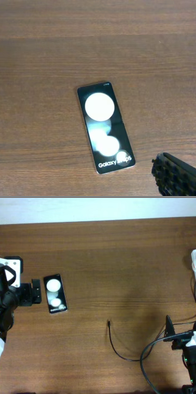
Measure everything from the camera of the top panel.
How far do the arm's fingertips sit from the phone at pixel (104, 128)?
0.238 metres
